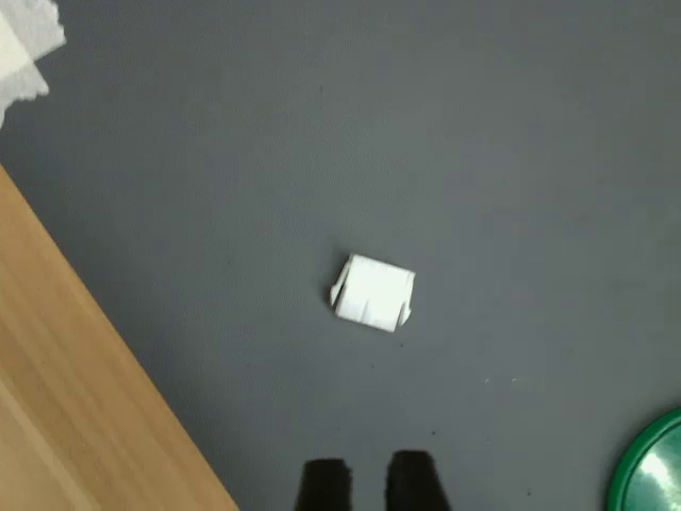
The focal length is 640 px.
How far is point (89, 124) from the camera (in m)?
0.24
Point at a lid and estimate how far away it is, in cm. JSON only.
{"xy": [654, 474], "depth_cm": 27.7}
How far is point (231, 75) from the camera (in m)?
0.24
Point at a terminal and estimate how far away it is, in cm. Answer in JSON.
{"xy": [371, 293], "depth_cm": 24.6}
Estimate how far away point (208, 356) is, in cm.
24.8
